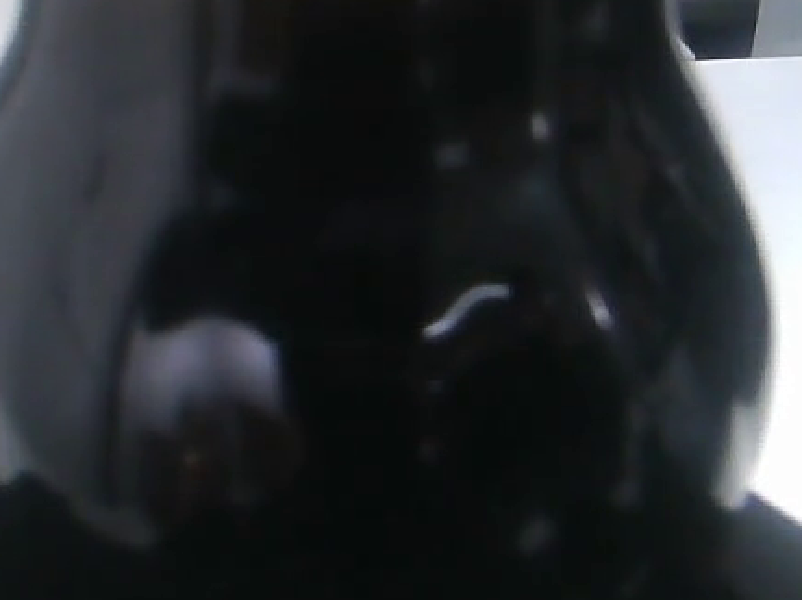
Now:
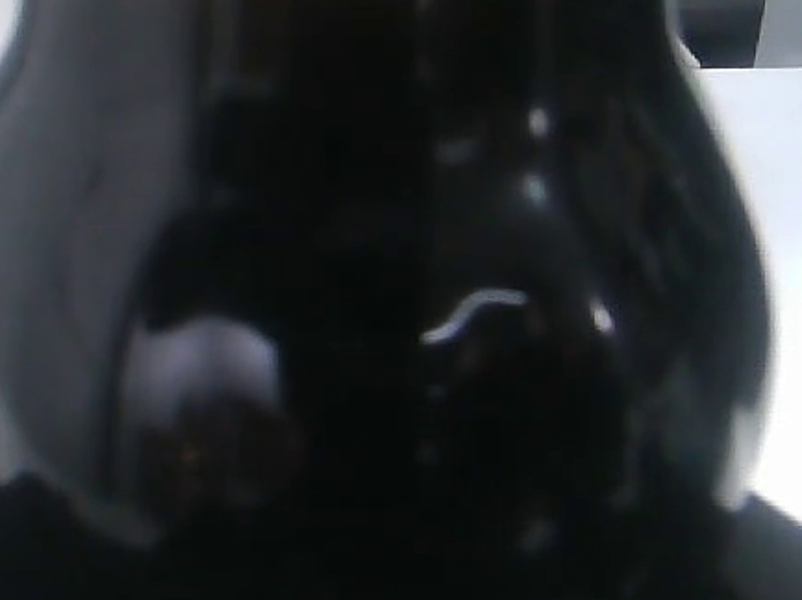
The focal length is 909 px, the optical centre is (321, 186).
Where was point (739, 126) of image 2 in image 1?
[736, 119]
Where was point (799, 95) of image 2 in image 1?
[795, 86]
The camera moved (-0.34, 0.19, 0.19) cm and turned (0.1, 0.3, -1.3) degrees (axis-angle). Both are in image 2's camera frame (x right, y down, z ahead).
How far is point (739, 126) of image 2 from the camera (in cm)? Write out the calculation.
In image 1: (736, 119)
Lens distortion: small
Without the rotation = (736, 119) rotated by (-0.1, -0.3, 1.3) degrees = (732, 130)
Shift in x = 732 - 739 = -7 px, too small to triangulate
Depth by eye: about 44.6 cm
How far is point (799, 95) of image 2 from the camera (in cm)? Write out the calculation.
In image 1: (795, 86)
Lens distortion: small
Without the rotation = (795, 86) rotated by (-0.1, -0.3, 1.3) degrees = (791, 99)
Shift in x = 791 - 799 = -8 px, too small to triangulate
Depth by eye: about 47.5 cm
